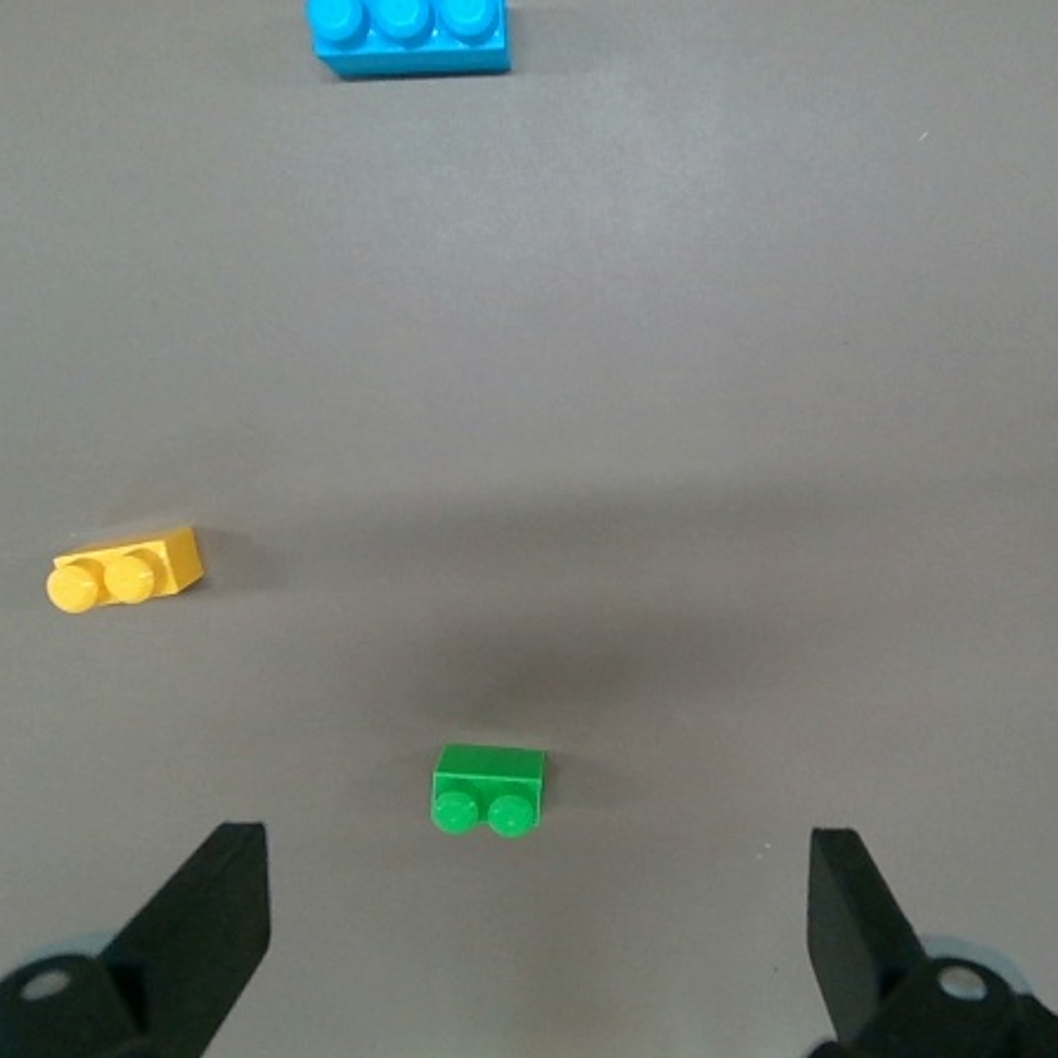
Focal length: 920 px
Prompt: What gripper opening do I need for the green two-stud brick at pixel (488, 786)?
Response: Approx. 64 millimetres.

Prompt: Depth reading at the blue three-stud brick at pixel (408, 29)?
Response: Approx. 438 millimetres.

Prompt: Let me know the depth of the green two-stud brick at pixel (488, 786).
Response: Approx. 528 millimetres.

